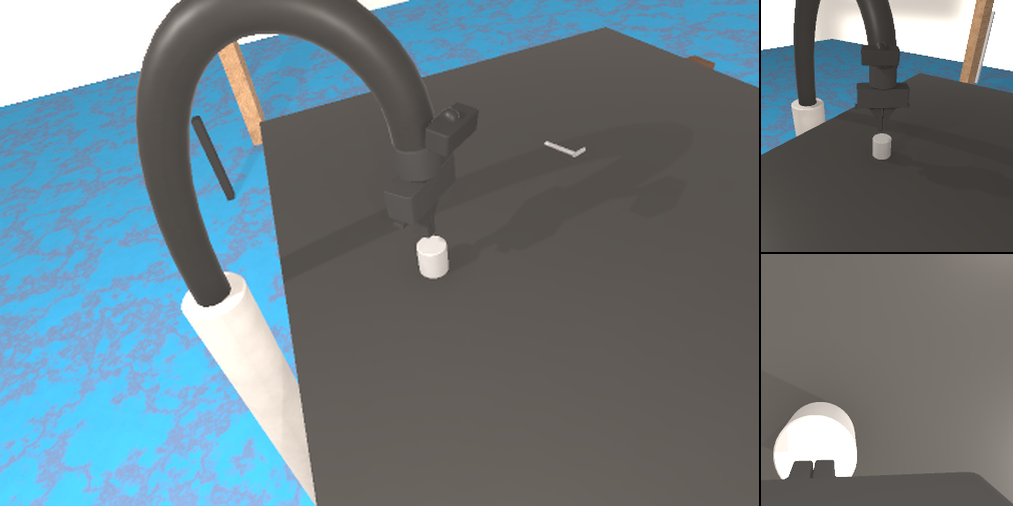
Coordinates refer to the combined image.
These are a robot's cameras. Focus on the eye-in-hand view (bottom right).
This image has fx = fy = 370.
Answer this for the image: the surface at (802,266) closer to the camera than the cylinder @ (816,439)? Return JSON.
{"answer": false}
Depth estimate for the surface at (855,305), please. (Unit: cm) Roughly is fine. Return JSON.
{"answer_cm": 21}
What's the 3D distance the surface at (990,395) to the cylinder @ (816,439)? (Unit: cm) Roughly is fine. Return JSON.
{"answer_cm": 10}
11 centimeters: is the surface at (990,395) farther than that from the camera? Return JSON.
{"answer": true}
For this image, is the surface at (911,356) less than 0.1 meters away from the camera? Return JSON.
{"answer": false}
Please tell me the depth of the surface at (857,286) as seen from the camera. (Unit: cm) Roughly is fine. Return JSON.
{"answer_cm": 20}
